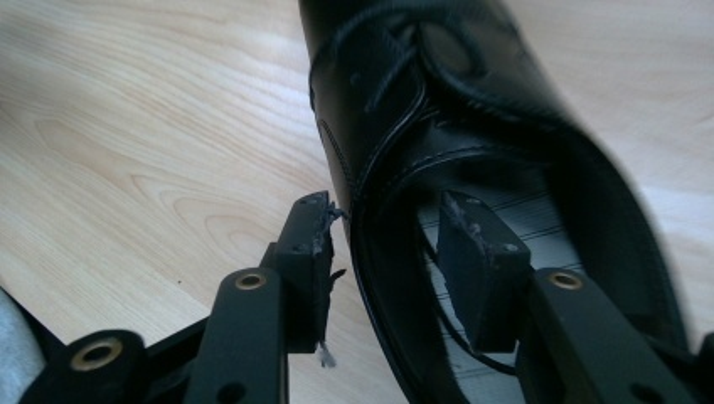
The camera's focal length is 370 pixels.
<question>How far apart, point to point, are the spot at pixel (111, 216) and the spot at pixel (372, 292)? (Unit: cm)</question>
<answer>Approx. 24.5 cm</answer>
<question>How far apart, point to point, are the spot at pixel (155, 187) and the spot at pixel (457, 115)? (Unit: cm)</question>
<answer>Approx. 23.2 cm</answer>
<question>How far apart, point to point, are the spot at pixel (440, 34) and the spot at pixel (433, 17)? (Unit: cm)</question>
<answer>Approx. 1.0 cm</answer>
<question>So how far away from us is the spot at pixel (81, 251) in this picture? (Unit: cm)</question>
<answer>Approx. 26.6 cm</answer>
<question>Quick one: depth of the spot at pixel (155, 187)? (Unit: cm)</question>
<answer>Approx. 25.2 cm</answer>
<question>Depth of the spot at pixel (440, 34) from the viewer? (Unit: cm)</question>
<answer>Approx. 9.7 cm</answer>
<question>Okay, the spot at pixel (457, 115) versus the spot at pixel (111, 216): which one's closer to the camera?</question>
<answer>The spot at pixel (457, 115)</answer>
